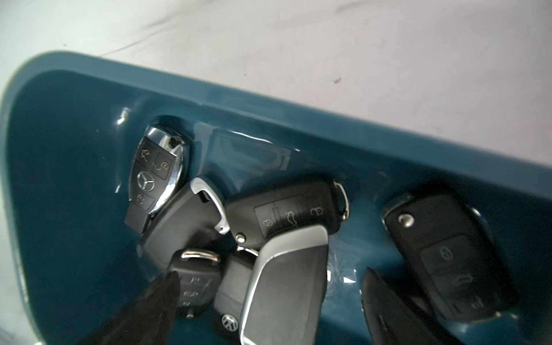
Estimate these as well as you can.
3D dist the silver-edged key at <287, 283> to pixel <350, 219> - 0.049 meters.
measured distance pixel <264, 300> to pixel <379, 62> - 0.126 meters.
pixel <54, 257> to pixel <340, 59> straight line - 0.184 meters.
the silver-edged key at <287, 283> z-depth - 0.096 meters.
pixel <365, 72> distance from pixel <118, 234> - 0.185 meters.
